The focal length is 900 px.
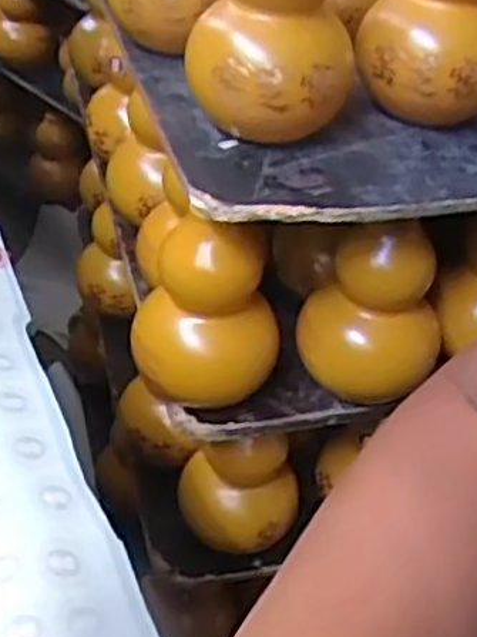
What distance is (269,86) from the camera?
518 millimetres

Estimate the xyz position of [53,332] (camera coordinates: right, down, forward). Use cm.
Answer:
(-28.8, 2.2, 140.4)

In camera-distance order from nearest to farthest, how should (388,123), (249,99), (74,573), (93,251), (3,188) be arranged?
(74,573) < (249,99) < (388,123) < (93,251) < (3,188)

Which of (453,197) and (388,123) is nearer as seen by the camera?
(453,197)

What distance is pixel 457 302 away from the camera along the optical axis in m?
0.659

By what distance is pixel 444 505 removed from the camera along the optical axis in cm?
31.7

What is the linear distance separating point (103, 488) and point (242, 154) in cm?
57.7

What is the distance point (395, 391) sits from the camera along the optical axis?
65.0cm

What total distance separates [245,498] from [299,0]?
39.5cm

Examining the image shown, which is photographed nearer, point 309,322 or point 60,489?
point 60,489

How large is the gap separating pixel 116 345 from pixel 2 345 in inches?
17.68

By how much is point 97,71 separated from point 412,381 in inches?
20.02

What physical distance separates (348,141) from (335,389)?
0.176m

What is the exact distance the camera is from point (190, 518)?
77.7 centimetres

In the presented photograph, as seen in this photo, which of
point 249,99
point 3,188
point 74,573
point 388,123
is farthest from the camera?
point 3,188

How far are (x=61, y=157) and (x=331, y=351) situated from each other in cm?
93.0

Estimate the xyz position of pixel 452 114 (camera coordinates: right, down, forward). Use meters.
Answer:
(0.138, -0.131, 0.580)

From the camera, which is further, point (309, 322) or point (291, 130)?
point (309, 322)

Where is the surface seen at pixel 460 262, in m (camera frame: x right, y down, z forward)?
(0.161, -0.040, 0.651)

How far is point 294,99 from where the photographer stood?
0.521 meters

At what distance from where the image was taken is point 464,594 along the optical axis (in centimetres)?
30.8

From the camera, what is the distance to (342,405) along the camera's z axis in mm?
648

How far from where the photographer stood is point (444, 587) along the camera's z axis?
306 millimetres
